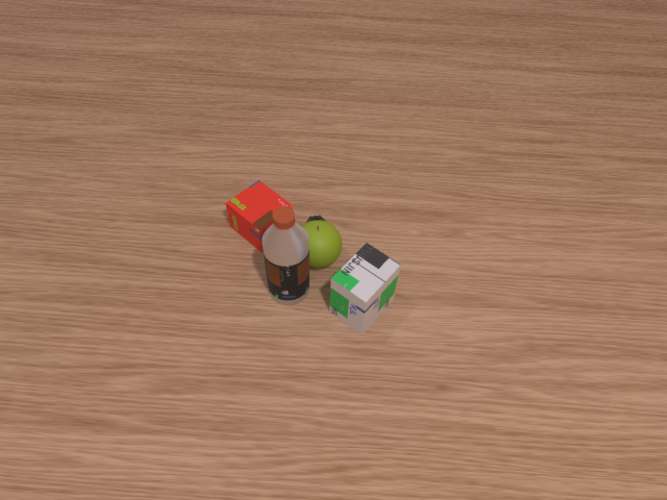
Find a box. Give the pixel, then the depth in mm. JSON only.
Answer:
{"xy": [254, 211], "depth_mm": 872}

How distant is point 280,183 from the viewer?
998mm

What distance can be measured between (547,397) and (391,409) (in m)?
0.224

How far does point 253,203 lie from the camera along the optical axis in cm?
88.3

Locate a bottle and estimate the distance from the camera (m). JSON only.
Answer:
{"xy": [287, 258], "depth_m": 0.742}

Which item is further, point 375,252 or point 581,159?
point 581,159

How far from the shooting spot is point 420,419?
73.7cm

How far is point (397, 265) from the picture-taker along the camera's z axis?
0.774 meters

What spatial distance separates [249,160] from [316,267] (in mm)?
296

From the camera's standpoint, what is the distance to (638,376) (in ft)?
2.571

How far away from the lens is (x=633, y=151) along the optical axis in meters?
1.077

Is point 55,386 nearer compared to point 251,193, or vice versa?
point 55,386

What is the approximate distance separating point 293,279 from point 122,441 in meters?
0.312

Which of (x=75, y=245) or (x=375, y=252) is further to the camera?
(x=75, y=245)

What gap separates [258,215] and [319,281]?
0.476 feet

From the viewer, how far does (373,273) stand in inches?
30.09

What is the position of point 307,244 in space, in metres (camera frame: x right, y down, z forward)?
(-0.036, -0.008, 0.757)

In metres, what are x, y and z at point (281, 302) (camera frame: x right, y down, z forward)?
(-0.080, 0.082, 0.836)

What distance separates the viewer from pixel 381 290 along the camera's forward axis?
30.17 inches
